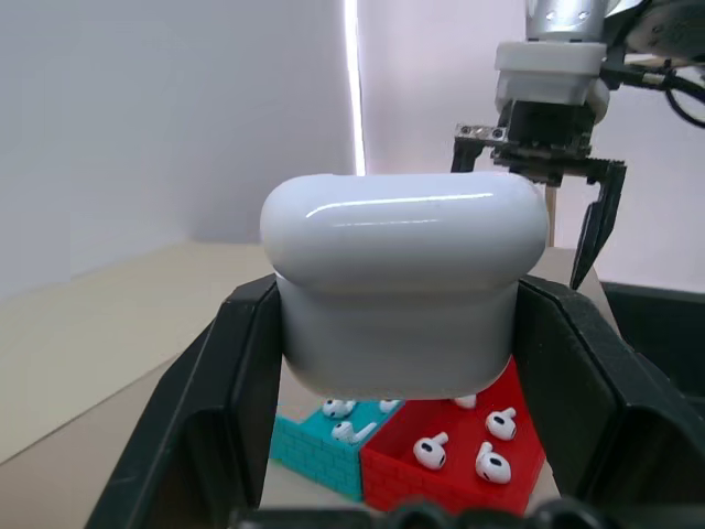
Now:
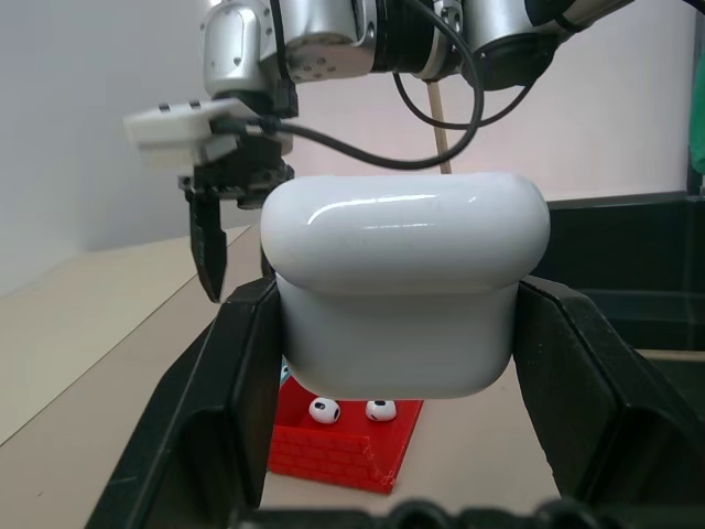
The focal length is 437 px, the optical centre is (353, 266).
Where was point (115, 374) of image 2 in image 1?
hidden
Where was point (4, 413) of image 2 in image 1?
[105, 372]
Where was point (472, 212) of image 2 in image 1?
moved
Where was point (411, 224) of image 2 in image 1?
moved
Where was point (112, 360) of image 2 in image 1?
hidden
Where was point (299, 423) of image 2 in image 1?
[398, 460]
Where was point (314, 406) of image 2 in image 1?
[420, 446]
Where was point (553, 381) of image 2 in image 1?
on the gripper
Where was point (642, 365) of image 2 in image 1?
on the gripper
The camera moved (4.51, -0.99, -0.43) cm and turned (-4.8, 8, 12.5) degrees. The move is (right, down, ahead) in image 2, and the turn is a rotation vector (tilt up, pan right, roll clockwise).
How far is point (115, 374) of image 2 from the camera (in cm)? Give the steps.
In image 1: hidden, so can't triangulate
Estimated depth ≈ 38.5 cm
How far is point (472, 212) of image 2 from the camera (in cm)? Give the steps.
In image 1: it moved, so can't triangulate
Estimated depth ≈ 7.1 cm
